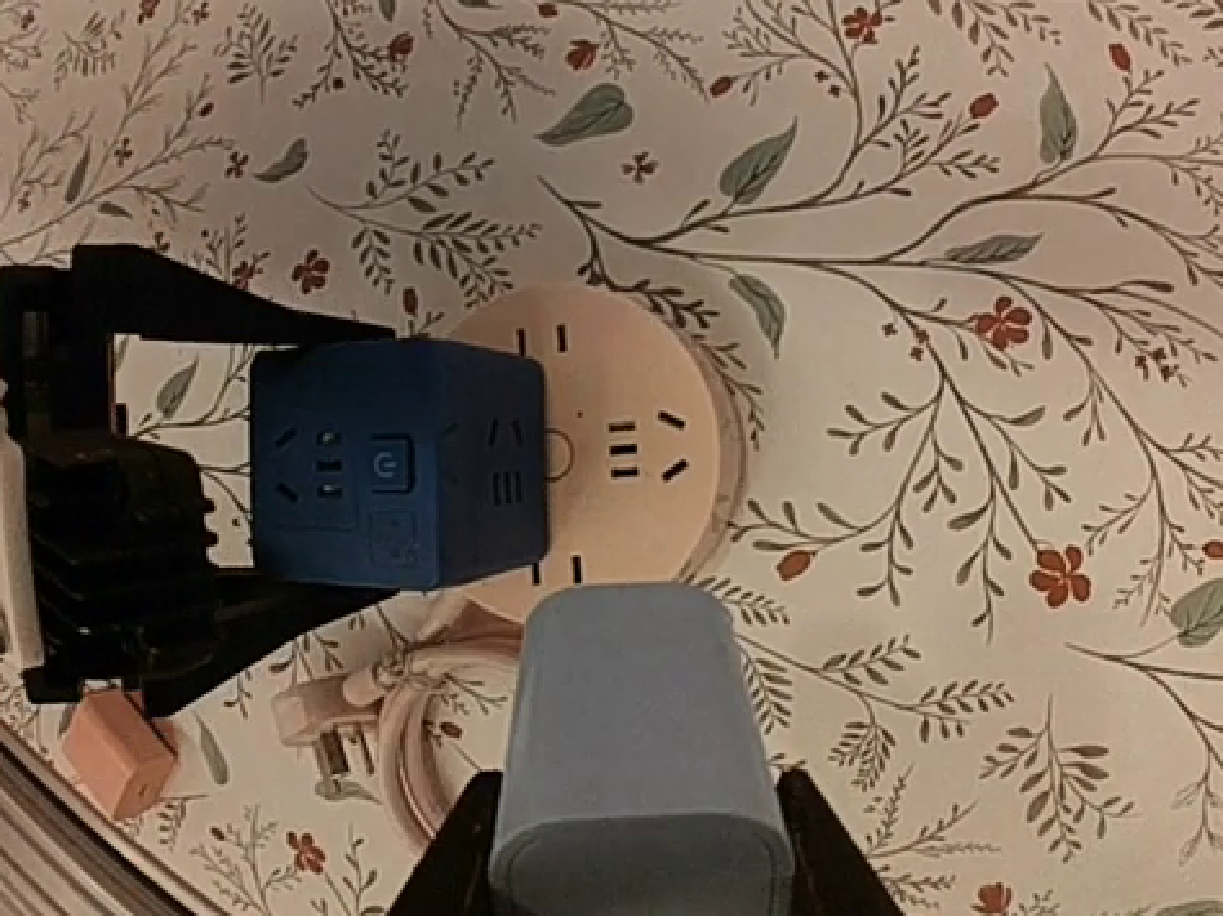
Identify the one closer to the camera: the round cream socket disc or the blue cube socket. The blue cube socket.
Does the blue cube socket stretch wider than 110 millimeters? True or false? False.
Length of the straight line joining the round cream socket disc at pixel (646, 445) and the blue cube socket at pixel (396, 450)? Approximately 73 millimeters.
